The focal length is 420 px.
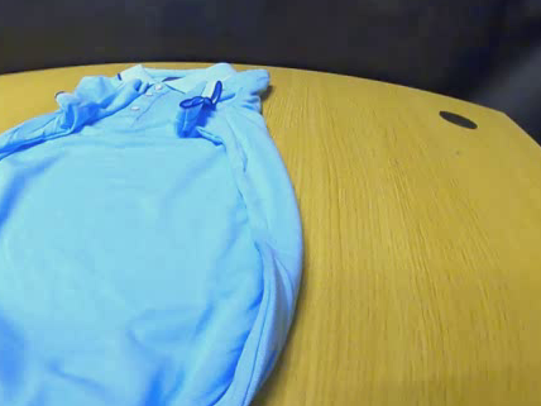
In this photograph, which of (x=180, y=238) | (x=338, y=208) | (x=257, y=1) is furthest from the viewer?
(x=257, y=1)

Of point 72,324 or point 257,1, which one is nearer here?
point 72,324

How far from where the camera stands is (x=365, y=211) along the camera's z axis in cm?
28.3

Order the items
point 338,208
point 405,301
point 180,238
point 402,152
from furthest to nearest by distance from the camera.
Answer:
point 402,152 > point 338,208 > point 180,238 > point 405,301

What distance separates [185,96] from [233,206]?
23.5 cm

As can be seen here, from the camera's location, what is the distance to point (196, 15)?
0.587 metres

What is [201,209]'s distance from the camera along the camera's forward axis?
0.267 m

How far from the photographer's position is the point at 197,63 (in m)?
0.634

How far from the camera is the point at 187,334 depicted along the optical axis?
17.5 cm

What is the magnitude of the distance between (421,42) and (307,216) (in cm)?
52.9

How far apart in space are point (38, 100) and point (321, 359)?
1.649ft

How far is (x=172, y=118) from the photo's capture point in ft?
1.288

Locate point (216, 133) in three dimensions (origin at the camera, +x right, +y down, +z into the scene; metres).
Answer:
(-0.045, -0.071, 0.357)

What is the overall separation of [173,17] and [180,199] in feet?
1.559

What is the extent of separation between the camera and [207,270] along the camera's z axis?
217mm

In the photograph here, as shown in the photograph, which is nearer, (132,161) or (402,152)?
(132,161)

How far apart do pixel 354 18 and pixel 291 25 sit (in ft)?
0.342

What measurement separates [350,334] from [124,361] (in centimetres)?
11.0

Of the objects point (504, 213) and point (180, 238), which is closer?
point (180, 238)

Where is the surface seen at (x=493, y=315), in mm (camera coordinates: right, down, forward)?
(140, 65, 211)

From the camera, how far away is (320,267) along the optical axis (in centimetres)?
22.7

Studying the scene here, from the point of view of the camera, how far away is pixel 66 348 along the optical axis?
157 mm

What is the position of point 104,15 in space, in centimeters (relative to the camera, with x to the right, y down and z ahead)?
(-24.4, -37.6, 57.6)
